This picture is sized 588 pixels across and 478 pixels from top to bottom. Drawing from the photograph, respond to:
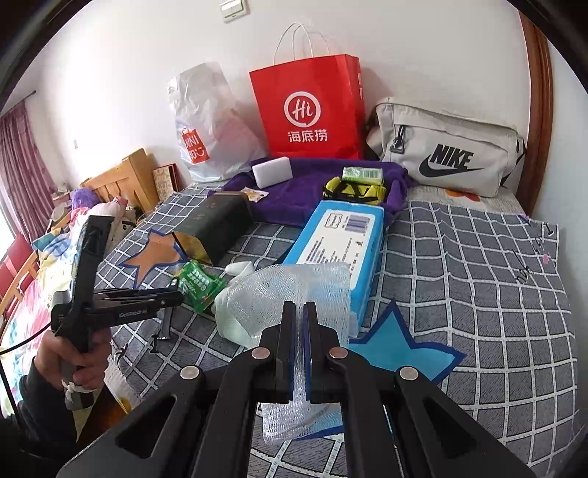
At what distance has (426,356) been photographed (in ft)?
0.571

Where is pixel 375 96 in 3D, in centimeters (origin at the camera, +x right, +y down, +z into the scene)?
(18.9, -37.8, 44.0)

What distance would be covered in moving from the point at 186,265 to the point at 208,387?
1.035 feet

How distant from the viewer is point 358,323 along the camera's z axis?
195 mm

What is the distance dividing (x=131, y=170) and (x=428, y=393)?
117.6 cm

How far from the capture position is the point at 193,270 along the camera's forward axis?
322 mm

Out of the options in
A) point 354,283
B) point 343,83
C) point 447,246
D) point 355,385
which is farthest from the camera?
point 343,83

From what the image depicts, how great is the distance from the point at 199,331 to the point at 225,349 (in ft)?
0.155

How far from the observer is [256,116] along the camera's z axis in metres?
0.573

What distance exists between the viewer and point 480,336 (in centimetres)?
17.4

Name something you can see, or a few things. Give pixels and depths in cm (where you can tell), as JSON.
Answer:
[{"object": "white foam mesh net", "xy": [323, 283]}, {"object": "white plastic bag", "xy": [206, 124], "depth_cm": 43.8}, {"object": "grey Nike bag", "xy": [448, 146], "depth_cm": 33.7}, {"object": "red paper bag", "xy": [308, 110], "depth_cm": 42.0}, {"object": "clamp", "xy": [165, 325], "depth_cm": 25.7}]

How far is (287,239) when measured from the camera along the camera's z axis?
34.8 centimetres

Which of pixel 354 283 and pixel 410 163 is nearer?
pixel 354 283

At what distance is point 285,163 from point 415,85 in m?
0.378

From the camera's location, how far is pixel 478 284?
21.7 cm

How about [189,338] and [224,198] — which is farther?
[224,198]

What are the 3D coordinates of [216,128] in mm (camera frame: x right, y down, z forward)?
(-191, -282, 448)

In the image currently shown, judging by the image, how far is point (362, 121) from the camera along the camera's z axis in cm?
44.6
